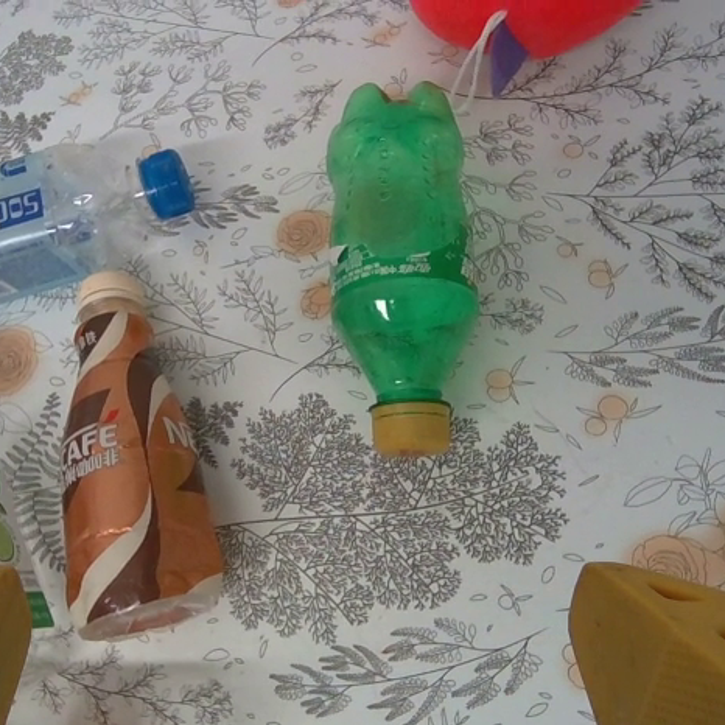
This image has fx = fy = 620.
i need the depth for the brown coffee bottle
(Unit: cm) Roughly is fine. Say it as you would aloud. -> twenty-four centimetres
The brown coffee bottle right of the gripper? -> nope
